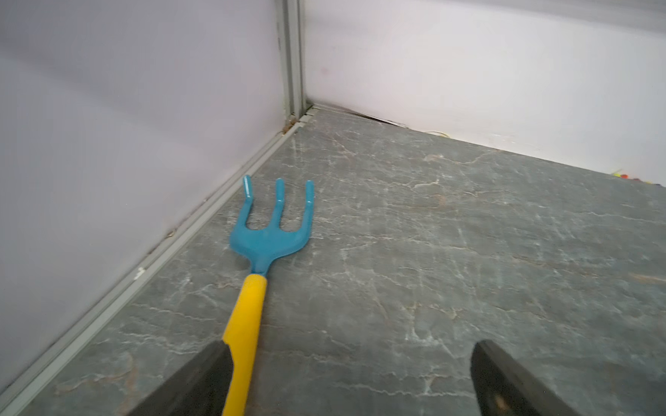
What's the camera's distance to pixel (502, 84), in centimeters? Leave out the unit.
36.5
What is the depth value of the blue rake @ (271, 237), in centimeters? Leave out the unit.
23.7
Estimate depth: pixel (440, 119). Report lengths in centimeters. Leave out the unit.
42.1
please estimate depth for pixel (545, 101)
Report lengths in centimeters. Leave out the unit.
35.6
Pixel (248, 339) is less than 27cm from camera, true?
Yes
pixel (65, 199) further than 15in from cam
No
